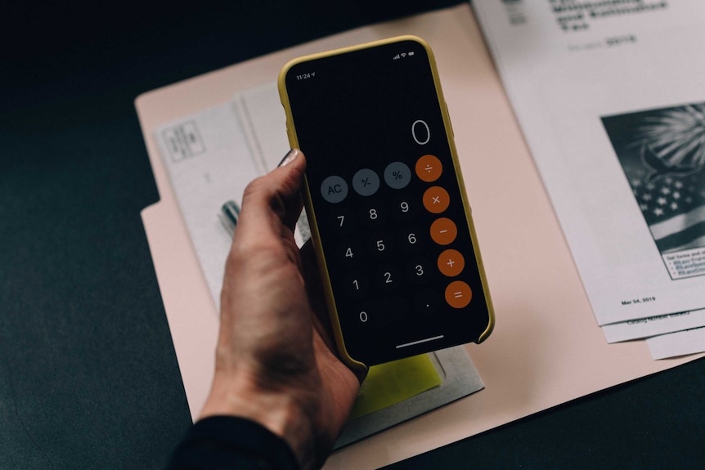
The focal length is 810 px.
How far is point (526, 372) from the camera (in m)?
0.408
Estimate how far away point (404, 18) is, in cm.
49.6
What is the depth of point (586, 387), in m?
0.406
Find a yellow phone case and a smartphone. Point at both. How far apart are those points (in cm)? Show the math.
Yellow phone case: at (312, 212), depth: about 37.6 cm
Smartphone: at (387, 200), depth: about 38.2 cm
Difference across the image: about 3.5 cm
Depth difference = 38.2 - 37.6 = 0.6 cm
Total distance = sqrt(difference across the image^2 + depth difference^2) = sqrt(3.5^2 + 0.6^2) = 3.6 cm
